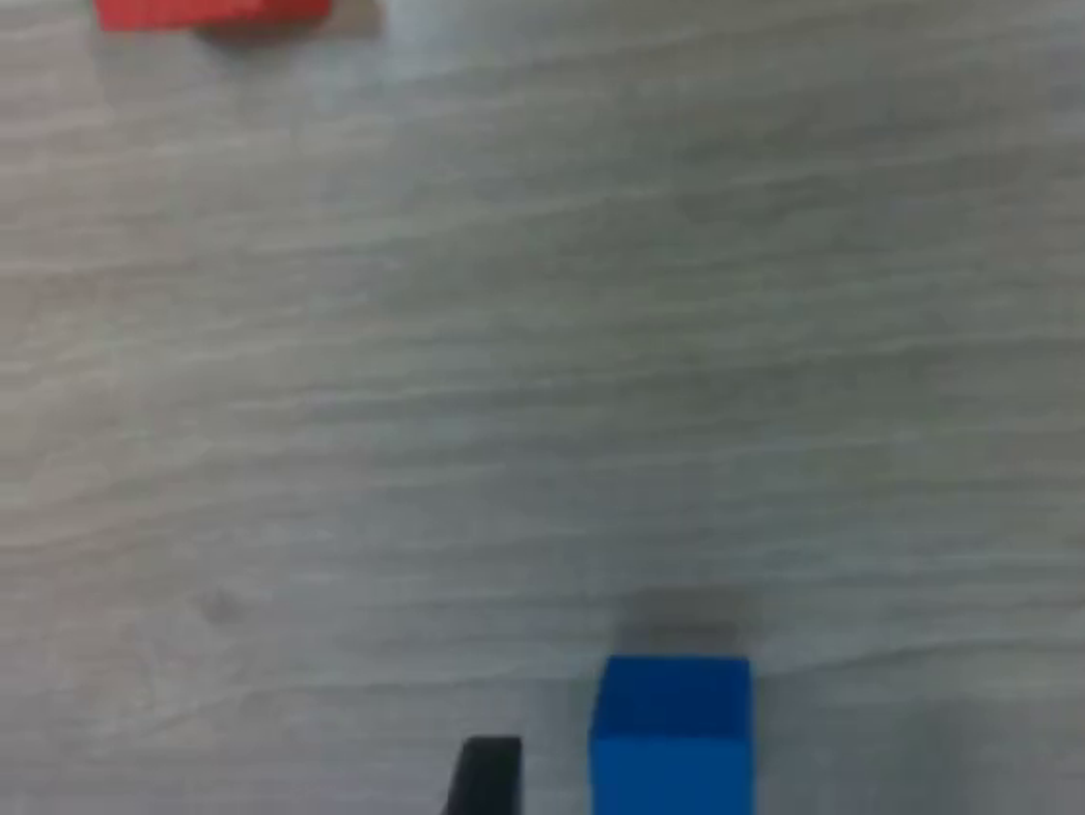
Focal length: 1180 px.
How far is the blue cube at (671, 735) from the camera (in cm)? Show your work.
Real size ≈ 2.5 cm
Edge pixels: (591, 735), (751, 735)
Apparent size = 751 - 591 = 160 px
Depth = focal length * real size / apparent size = 1180 * 2.5 / 160 = 18.4 cm
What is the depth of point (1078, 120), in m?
0.179
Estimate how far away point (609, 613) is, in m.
0.209
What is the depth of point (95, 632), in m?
0.224
